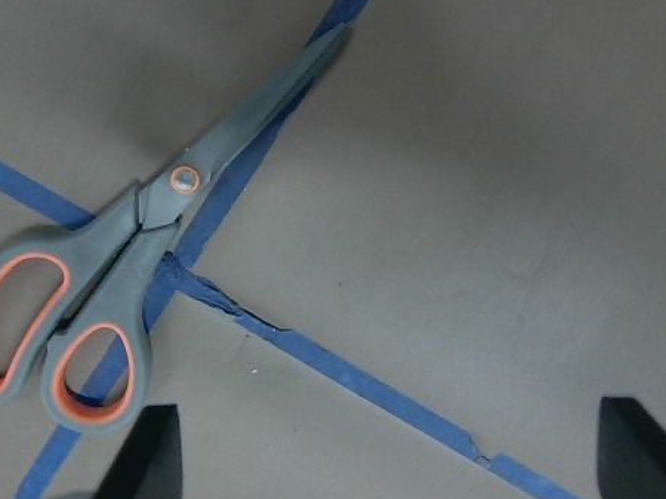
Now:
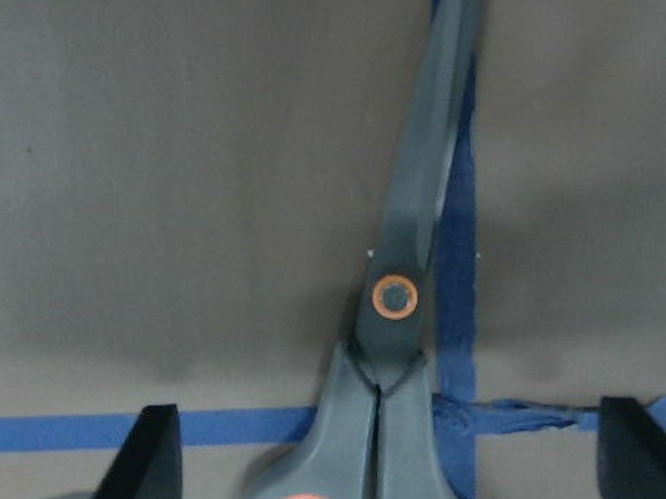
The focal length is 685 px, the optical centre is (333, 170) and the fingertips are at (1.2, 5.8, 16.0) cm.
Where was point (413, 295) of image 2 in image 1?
[195, 185]
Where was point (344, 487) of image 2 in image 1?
[83, 268]
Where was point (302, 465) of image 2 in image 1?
[67, 241]
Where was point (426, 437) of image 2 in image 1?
[150, 269]
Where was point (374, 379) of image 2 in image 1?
[142, 219]
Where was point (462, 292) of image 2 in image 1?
[222, 206]
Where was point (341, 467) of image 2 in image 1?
[89, 254]
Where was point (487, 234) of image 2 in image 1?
[258, 182]
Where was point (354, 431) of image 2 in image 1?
[111, 239]
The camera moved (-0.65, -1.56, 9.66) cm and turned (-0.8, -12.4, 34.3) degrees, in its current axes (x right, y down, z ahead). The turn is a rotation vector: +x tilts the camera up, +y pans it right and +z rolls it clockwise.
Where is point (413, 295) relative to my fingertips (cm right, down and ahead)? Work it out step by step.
Same point in image 1: (195, 185)
Lens distortion: small
Without the rotation = (195, 185) rotated by (0.8, 12.4, -34.3) degrees = (366, 207)
Disparity in y = 207 - 295 = -88 px
Pixels from centre = 207 - 170 = 37 px
Depth = (focal length · move down - pixels from centre · move ahead) / disparity = (685 · (-1.56) - 37 · 9.66) / (-88) = (-1068.6 - 357.42) / (-88) = -1426.02 / (-88) = 16.2 cm
Right of the camera = (x - centre x) · depth / focal length = (413 - 333) · 16.2 / 685 = 1.9 cm
Down from the camera = (y - centre y) · depth / focal length = (295 - 170) · 16.2 / 685 = 3.0 cm
Offset = (right, down, depth) - fingertips = (1.9, 3.0, 16.2) - (1.2, 5.8, 16.0) = (0.7, -2.8, 0.2) cm
Would closing now pinch that exact spot? no
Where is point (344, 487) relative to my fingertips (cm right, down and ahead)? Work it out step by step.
Same point in image 1: (83, 268)
Lens distortion: small
Without the rotation = (83, 268) rotated by (0.8, 12.4, -34.3) degrees = (323, 331)
Disparity in y = 331 - 487 = -156 px
Pixels from centre = 331 - 170 = 161 px
Depth = (focal length · move down - pixels from centre · move ahead) / disparity = (685 · (-1.56) - 161 · 9.66) / (-156) = (-1068.6 - 1555.26) / (-156) = -2623.86 / (-156) = 16.8 cm
Right of the camera = (x - centre x) · depth / focal length = (344 - 333) · 16.8 / 685 = 0.3 cm
Down from the camera = (y - centre y) · depth / focal length = (487 - 170) · 16.8 / 685 = 7.8 cm
Offset = (right, down, depth) - fingertips = (0.3, 7.8, 16.8) - (1.2, 5.8, 16.0) = (-0.9, 2.0, 0.8) cm
Would closing now pinch that exact spot? no
